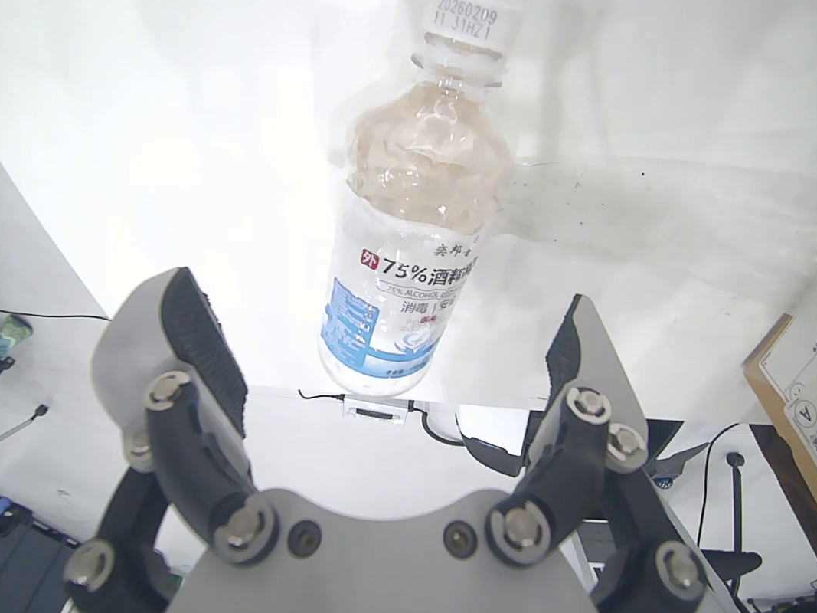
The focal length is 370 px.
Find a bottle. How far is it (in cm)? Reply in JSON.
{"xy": [428, 172], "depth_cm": 12.6}
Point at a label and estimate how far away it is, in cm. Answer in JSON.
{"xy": [397, 276], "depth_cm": 14.2}
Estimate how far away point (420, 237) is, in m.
0.131
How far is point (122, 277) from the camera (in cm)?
25.7
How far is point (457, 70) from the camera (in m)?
0.112
